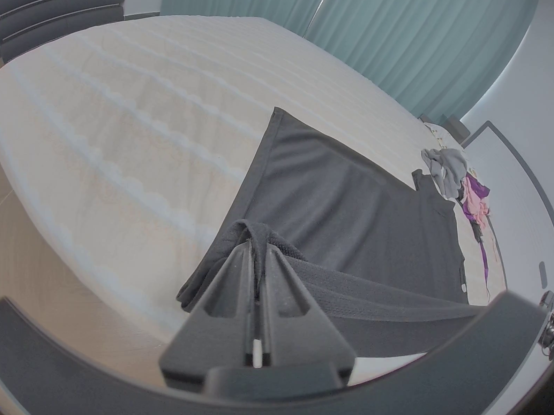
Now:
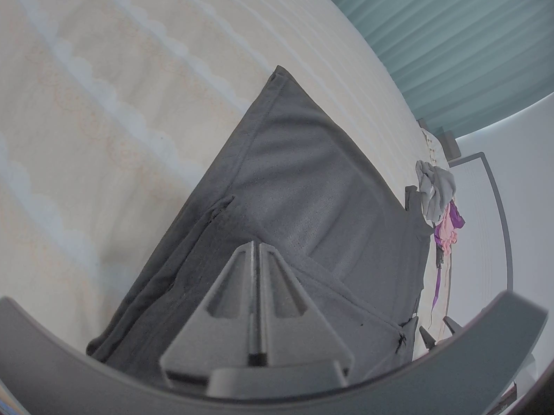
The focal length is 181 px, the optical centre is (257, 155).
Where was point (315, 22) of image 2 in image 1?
[296, 65]
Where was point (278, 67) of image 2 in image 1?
[275, 107]
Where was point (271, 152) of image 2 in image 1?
[283, 158]
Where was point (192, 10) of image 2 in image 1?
[212, 84]
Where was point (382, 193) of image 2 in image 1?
[383, 177]
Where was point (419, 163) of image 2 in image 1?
[424, 151]
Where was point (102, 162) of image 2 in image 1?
[189, 172]
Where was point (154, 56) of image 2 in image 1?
[201, 116]
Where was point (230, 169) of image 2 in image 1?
[260, 169]
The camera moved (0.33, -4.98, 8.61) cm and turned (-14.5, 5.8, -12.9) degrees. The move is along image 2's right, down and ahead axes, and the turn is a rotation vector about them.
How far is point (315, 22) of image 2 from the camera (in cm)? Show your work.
In image 1: (296, 65)
Lens distortion: too large to triangulate
Estimated depth ≈ 38.4 cm
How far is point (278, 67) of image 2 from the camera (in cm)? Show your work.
In image 1: (275, 107)
Lens distortion: too large to triangulate
Estimated depth ≈ 20.3 cm
